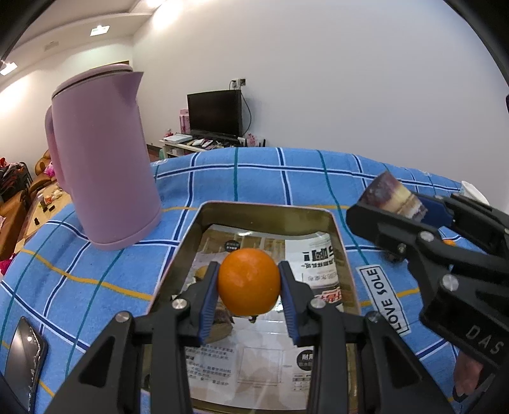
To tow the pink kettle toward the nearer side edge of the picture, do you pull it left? yes
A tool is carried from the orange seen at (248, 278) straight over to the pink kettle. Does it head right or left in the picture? left
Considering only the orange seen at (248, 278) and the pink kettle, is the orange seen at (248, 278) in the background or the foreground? the foreground
